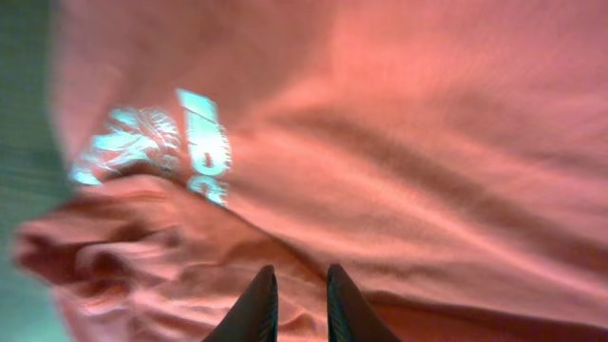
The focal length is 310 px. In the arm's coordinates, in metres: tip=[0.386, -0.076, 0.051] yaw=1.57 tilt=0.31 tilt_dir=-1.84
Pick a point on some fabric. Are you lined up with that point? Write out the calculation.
Fabric: at (385, 124)
Going straight down, the gripper lands at: (341, 195)
Offset right in the picture: about 0.018 m
Offset up in the picture: about 0.037 m
Picture right, in the arm's axes = (cos(yaw), sin(yaw)) = (cos(1.57), sin(1.57)) = (0.001, 1.000)
Picture up, in the arm's axes = (-sin(yaw), cos(yaw)) = (-1.000, 0.001)
Move = offset right * picture right + offset up * picture up = 0.018 * (0.001, 1.000) + 0.037 * (-1.000, 0.001) = (-0.037, 0.018) m
New position = tip + move = (0.386, -0.076) + (-0.037, 0.018) = (0.349, -0.058) m
Length of the move = sqrt((-0.037)^2 + 0.018^2) = 0.041 m
Lined up (within 0.02 m)? 0.041 >= 0.02, so no
